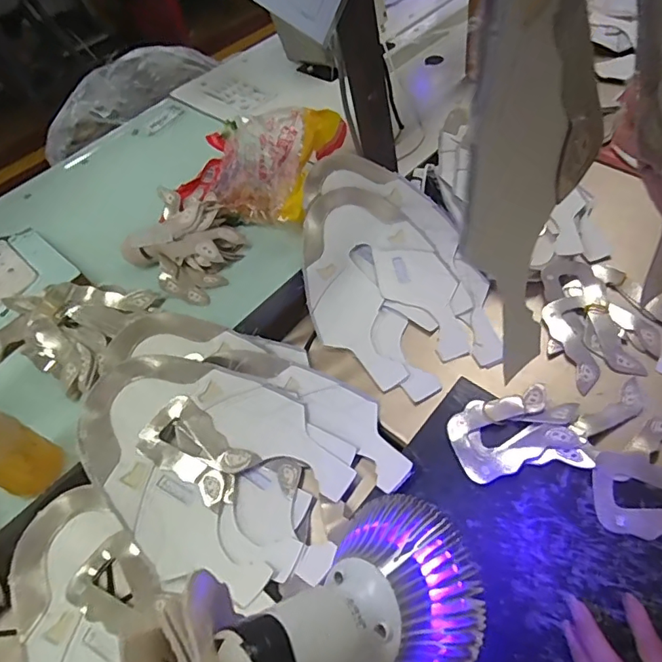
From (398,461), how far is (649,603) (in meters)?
0.22

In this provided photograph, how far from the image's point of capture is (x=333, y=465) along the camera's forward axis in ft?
1.63

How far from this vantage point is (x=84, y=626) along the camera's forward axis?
0.48m

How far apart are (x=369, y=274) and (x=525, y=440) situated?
27.0 cm

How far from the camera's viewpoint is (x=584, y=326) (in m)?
0.52

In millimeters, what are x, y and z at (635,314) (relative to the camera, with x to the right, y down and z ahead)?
(331, -17, 511)

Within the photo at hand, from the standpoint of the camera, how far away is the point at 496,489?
0.43 m

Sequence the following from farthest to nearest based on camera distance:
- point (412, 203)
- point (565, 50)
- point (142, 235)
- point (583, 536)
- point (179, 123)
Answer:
point (179, 123) > point (142, 235) > point (412, 203) > point (583, 536) > point (565, 50)

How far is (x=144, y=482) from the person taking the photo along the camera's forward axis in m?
0.51

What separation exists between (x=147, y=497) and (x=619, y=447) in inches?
17.25

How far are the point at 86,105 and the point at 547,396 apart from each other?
109.9 centimetres

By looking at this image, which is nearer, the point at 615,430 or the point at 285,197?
the point at 615,430

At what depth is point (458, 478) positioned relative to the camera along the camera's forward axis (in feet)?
1.46

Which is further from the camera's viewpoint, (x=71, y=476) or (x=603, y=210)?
(x=603, y=210)

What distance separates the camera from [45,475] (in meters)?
0.52

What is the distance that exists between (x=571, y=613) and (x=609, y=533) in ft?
0.23

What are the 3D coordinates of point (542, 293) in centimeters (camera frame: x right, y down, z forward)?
(24.2, -4.3, 54.8)

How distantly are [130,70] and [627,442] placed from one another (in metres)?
1.16

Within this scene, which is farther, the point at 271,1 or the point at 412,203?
the point at 412,203

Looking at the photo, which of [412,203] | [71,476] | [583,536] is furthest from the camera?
[412,203]

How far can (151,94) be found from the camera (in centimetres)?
111.0

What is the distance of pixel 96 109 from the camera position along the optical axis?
3.651ft

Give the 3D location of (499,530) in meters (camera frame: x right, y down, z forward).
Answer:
(0.140, 0.163, 0.416)
